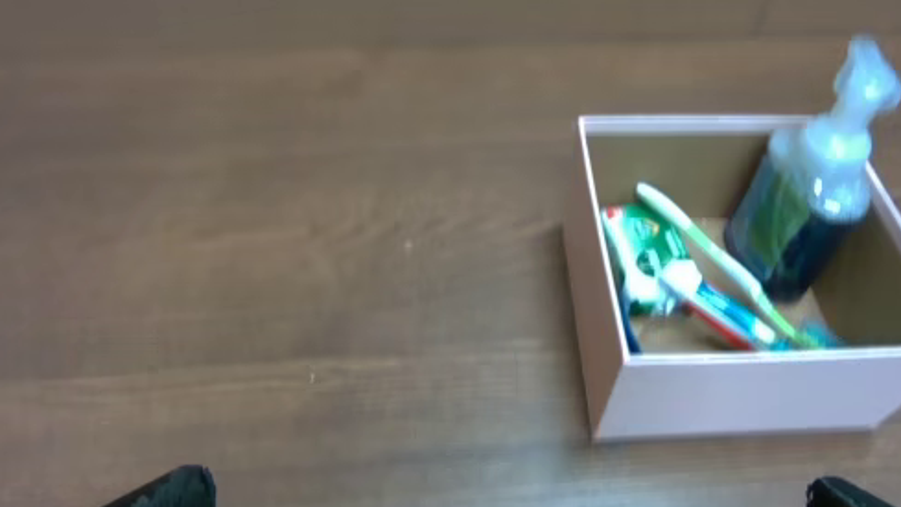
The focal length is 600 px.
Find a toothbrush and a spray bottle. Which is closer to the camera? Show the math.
Toothbrush: pixel (656, 201), depth ≈ 44.4 cm
Spray bottle: pixel (804, 201), depth ≈ 37.4 cm
Depths: 37.4 < 44.4
Closer to the camera: spray bottle
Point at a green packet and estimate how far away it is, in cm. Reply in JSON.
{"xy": [645, 246], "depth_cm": 43.1}
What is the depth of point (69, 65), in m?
0.583
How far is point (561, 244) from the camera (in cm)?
47.0
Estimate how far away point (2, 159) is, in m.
0.501
